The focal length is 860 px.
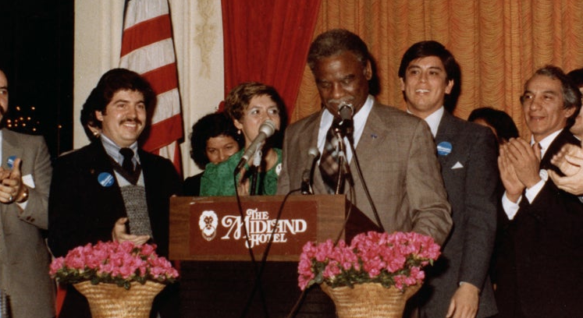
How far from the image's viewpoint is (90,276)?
2.62m

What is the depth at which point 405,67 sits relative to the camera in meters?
4.18

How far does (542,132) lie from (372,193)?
1298mm

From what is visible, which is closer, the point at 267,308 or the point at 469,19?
the point at 267,308

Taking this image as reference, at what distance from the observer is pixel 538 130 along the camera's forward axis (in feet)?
13.2

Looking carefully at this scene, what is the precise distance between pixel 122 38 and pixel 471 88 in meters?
2.42

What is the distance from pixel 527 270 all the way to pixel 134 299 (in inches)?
73.8

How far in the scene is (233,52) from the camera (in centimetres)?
616

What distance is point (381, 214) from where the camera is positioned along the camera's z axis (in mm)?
3112

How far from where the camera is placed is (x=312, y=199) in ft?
7.95

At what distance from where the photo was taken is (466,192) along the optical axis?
3.80m

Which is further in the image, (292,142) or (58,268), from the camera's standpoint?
(292,142)

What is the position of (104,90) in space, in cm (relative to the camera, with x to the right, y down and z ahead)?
(-89, -32, 412)

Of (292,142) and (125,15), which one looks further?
(125,15)

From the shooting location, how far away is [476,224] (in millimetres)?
3705

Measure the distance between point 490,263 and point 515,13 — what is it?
7.61ft

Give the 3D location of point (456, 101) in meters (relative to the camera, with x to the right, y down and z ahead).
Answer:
(1.10, -0.38, 5.72)

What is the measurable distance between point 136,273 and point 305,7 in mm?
3744

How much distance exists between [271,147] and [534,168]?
1290 mm

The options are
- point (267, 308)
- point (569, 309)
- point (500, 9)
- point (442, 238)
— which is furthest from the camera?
point (500, 9)

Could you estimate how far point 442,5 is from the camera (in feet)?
19.1

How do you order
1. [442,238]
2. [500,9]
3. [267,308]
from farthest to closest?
1. [500,9]
2. [442,238]
3. [267,308]

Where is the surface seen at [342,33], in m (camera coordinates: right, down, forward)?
(0.19, -0.47, 3.25)
